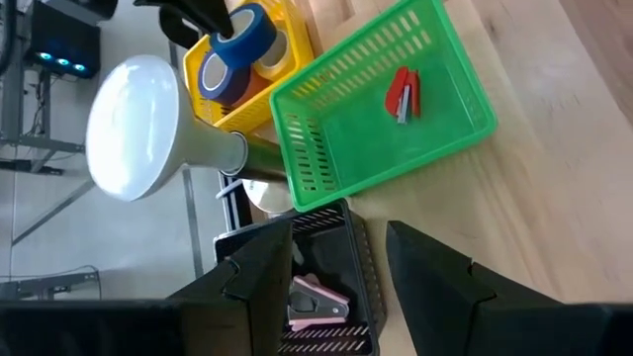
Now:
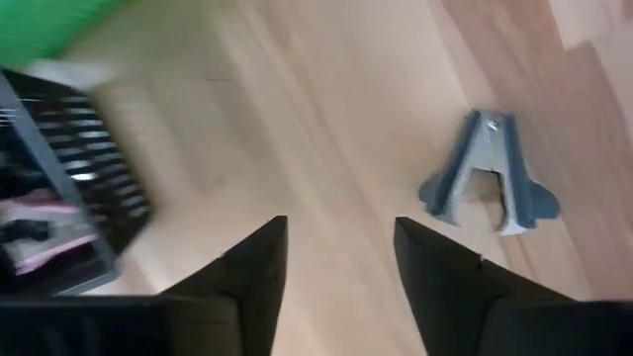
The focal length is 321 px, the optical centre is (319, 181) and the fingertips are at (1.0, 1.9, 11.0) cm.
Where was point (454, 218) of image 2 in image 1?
out of view
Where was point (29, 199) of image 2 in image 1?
[307, 280]
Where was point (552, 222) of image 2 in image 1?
out of view
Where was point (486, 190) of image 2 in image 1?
out of view
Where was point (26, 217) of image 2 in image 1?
[304, 291]
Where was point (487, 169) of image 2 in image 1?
out of view
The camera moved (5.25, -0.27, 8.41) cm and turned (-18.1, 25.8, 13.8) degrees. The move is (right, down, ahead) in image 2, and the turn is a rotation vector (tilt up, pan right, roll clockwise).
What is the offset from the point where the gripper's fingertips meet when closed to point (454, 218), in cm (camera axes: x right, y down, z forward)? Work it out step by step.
Same point in image 1: out of view, so can't triangulate
Estimated depth ≈ 17.3 cm
Right of the camera = (x - centre x) × depth / focal length = (454 - 319) × 17.3 / 321 = 7.3 cm
Down from the camera = (y - centre y) × depth / focal length = (218 - 181) × 17.3 / 321 = 2.0 cm
From the fingertips = (right, down, depth) - fingertips = (7.3, 2.0, 17.3) - (1.0, 1.9, 11.0) = (6.3, 0.1, 6.3) cm
Is that point where the fingertips would close? no
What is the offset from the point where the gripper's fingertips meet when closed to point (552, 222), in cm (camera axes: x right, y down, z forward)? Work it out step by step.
Same point in image 1: out of view, so can't triangulate
Estimated depth ≈ 17.0 cm
Right of the camera ≈ 12.5 cm
Down from the camera ≈ 2.2 cm
From the fingertips = (right, down, depth) - fingertips = (12.5, 2.2, 17.0) - (1.0, 1.9, 11.0) = (11.5, 0.3, 6.0) cm
Is that point where the fingertips would close? no
